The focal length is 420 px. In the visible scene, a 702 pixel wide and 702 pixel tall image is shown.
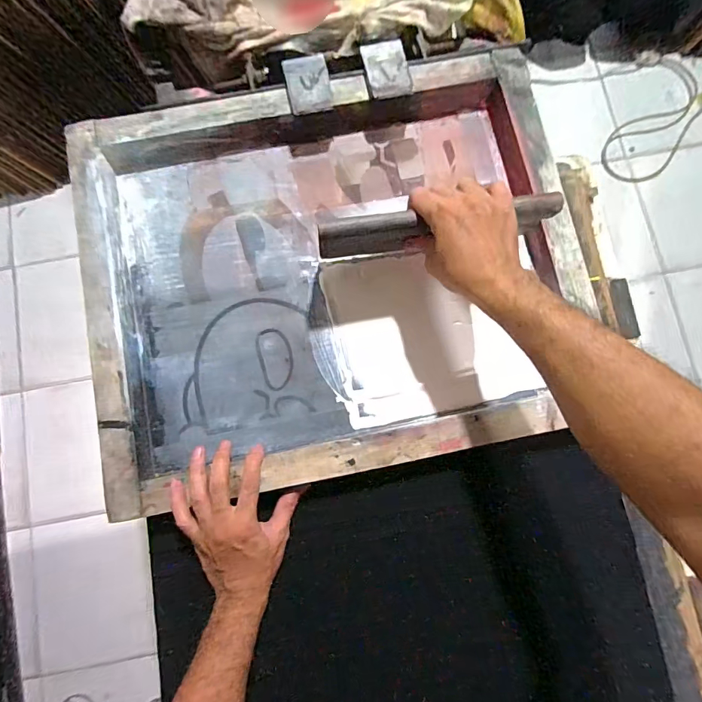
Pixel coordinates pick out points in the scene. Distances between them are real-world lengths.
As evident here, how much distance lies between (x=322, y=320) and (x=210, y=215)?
0.201 metres

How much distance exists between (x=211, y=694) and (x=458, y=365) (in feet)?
1.337

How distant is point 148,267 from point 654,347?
146.2 centimetres

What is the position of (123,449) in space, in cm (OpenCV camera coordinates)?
(-24.9, 10.9, 45.3)

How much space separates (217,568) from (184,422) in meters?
0.169

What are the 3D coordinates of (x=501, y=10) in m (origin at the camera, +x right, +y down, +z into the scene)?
(0.208, -0.469, 0.621)

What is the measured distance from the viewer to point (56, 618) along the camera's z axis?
1.200 m

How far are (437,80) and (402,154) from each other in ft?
0.300

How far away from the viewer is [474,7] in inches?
24.33

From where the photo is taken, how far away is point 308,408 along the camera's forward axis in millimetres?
504

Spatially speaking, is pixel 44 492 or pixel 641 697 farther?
pixel 44 492

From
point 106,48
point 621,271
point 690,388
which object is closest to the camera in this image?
point 690,388

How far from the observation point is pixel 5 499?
124.3 centimetres

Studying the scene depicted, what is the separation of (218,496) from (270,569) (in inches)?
3.86

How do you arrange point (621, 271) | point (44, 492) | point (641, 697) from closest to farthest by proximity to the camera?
1. point (641, 697)
2. point (44, 492)
3. point (621, 271)

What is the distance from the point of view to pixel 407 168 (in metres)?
0.574

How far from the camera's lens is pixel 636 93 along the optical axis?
4.898ft

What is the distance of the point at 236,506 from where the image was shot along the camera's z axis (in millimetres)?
432

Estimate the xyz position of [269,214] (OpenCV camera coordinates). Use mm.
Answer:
(-106, -174, 555)

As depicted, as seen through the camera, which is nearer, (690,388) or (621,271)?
(690,388)

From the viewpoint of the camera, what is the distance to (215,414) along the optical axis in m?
0.498

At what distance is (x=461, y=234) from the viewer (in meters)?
0.391

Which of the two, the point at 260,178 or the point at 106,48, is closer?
the point at 260,178
